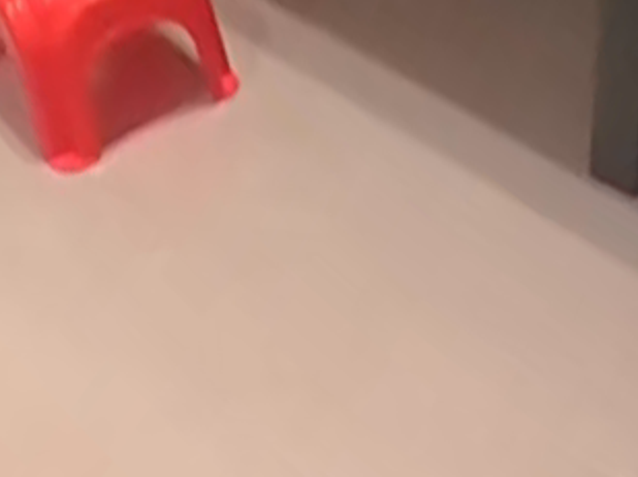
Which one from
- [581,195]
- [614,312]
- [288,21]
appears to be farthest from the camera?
[288,21]

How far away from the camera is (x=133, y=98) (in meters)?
2.10

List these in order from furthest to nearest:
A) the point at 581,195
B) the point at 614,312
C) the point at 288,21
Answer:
1. the point at 288,21
2. the point at 581,195
3. the point at 614,312

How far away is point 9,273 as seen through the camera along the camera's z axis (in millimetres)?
1794

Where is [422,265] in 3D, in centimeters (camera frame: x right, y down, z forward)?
(13.2, 3.4, 161.4)

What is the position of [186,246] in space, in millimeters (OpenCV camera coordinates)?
(-185, 12, 1774)

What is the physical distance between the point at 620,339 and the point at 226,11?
0.94 meters

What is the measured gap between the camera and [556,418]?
152.6 cm

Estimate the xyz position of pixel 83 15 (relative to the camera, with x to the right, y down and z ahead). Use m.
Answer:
(-0.334, -0.316, 1.805)

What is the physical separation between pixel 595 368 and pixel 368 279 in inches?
12.36

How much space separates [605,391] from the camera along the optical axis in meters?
1.50

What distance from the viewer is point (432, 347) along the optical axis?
158.5 centimetres

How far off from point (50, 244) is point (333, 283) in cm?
43.0

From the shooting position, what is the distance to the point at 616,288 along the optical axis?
151.5 cm

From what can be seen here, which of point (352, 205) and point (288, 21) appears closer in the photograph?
point (352, 205)

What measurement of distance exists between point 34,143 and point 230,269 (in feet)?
1.28

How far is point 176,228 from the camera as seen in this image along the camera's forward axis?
1780 mm

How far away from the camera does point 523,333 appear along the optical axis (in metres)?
1.55

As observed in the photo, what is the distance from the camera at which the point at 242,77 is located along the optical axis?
206.0 centimetres

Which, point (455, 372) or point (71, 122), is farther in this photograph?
point (71, 122)

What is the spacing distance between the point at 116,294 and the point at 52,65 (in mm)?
334

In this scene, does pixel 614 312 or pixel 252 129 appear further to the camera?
pixel 252 129

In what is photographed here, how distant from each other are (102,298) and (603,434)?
716 millimetres
